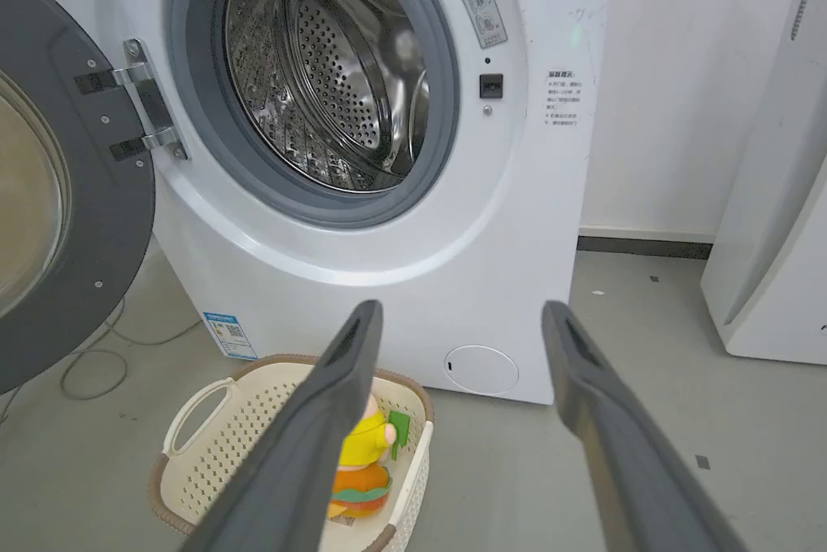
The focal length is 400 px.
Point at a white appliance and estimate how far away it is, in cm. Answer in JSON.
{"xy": [359, 133], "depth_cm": 82.9}
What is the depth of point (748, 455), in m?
0.563
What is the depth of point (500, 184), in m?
0.435
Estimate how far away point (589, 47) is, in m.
0.331
